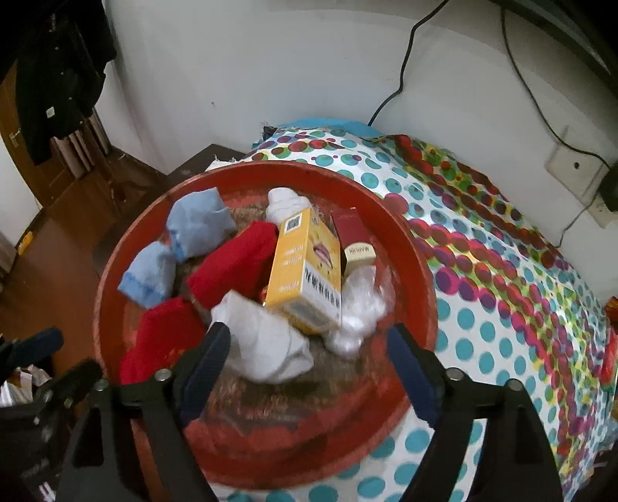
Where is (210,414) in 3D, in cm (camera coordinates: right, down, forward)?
(-8.2, 12.8, 15.6)

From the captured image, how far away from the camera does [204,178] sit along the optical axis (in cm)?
25.6

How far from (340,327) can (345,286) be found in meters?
0.033

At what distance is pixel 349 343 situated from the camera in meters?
0.174

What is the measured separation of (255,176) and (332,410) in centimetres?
26.5

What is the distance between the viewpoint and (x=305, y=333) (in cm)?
17.1

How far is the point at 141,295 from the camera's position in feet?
0.597

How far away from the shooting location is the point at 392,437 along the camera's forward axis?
0.149 meters

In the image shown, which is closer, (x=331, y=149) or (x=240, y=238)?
(x=240, y=238)

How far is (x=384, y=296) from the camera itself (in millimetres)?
193

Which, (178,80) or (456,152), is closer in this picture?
(456,152)

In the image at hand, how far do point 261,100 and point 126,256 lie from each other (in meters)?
0.421

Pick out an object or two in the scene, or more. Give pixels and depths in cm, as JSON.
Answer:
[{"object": "blue sock", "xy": [194, 224], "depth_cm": 21.4}, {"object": "yellow box", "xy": [305, 270], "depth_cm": 14.9}, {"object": "red sock", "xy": [232, 267], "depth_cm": 17.0}, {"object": "round red tray", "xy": [421, 267], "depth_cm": 19.4}, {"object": "dark red box", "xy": [353, 236], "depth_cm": 21.9}, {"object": "rolled white sock", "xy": [263, 340], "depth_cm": 13.9}]

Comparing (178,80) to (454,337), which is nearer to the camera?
(454,337)

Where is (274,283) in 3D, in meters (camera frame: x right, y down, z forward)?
(-0.023, 0.015, 0.157)

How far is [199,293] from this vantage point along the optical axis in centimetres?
16.0

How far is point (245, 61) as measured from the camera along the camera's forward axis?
35.6 centimetres

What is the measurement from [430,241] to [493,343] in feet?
0.469
